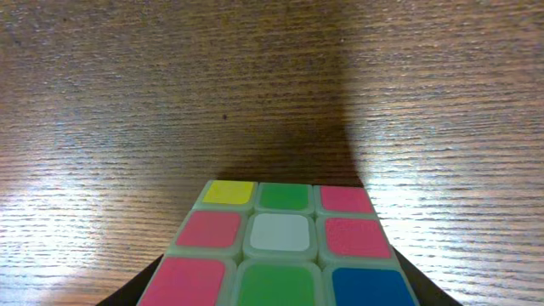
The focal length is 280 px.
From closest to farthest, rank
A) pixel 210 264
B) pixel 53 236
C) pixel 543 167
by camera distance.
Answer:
pixel 210 264
pixel 543 167
pixel 53 236

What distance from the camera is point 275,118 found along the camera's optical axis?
9.1 centimetres

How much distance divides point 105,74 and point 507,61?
0.401 feet

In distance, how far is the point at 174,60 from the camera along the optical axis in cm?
8.7

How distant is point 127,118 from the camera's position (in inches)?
3.81

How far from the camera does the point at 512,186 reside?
3.54 inches

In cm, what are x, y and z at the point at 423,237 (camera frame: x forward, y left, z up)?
(10.1, -5.7, -3.1)

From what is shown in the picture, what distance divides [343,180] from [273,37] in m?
0.052

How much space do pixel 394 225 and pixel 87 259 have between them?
134 millimetres

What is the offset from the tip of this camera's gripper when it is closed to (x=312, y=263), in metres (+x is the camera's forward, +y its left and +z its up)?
(-0.030, -0.010, 0.009)

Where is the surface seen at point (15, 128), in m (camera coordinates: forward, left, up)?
(0.104, 0.096, 0.009)

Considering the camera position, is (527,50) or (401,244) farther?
(401,244)

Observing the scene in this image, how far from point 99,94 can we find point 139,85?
0.053 ft

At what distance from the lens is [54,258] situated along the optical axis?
12.8 cm

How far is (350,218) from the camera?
0.263 feet

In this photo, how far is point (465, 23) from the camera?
0.244 feet

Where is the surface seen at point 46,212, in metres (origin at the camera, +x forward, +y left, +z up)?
(0.118, 0.096, -0.026)

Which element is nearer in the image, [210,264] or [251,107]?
[210,264]

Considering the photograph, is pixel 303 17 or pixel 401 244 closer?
pixel 303 17

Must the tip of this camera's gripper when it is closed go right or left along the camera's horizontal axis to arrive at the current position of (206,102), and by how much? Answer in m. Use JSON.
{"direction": "left", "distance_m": 0.020}

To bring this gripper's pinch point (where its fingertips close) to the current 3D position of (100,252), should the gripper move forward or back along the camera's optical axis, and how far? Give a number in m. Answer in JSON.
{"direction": "forward", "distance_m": 0.028}

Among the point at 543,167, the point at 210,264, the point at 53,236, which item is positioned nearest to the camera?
the point at 210,264

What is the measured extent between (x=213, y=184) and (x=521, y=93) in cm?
9.8

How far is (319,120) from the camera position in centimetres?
8.9

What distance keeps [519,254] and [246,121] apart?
10.9cm

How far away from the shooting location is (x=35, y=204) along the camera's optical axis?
0.117 m

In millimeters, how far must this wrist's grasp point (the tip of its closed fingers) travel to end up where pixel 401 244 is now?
51
